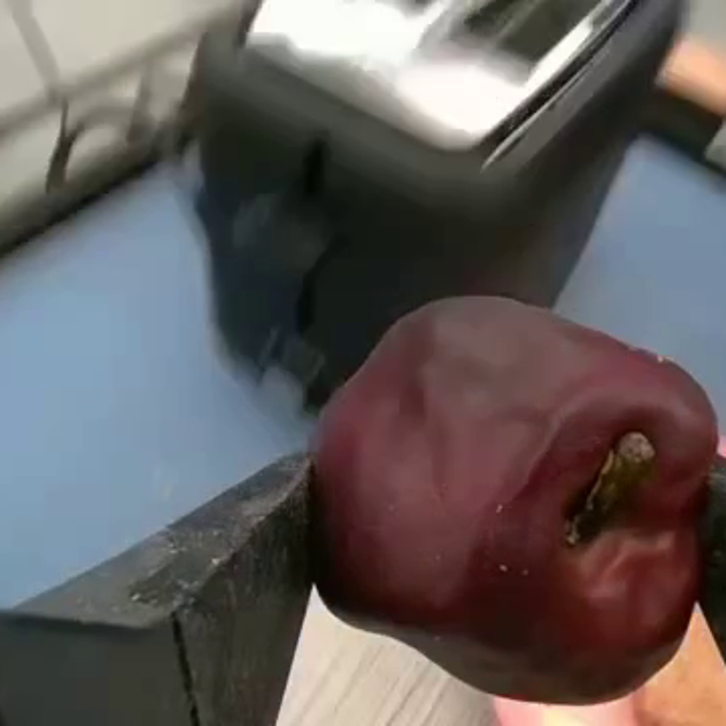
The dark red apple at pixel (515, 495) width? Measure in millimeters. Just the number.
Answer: 57
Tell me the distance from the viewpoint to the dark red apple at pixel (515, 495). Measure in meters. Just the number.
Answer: 0.079
